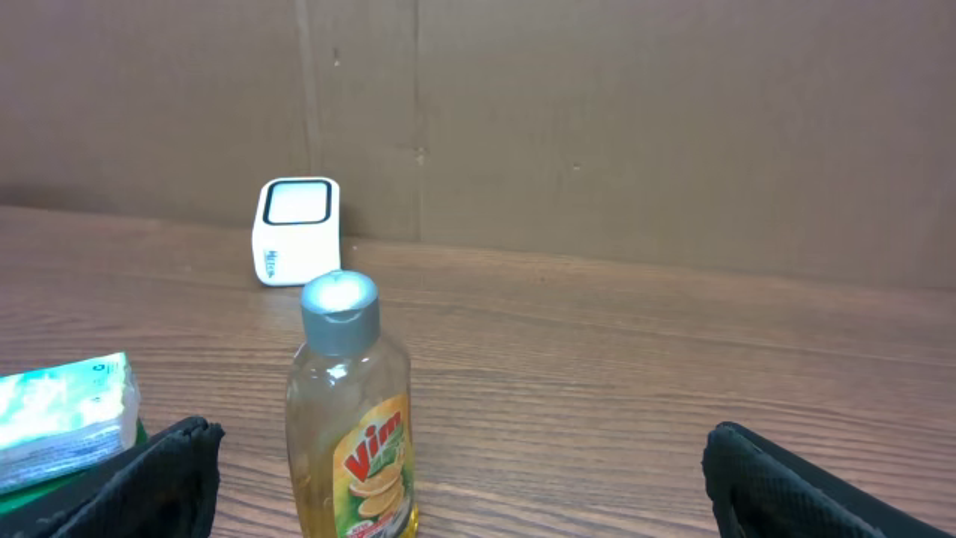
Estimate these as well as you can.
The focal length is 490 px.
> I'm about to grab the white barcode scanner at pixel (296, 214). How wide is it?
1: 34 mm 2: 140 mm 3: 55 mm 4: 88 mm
4
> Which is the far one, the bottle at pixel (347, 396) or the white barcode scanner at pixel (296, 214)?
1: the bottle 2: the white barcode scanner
2
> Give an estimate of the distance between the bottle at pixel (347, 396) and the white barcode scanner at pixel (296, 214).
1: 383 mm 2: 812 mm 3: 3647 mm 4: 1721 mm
1
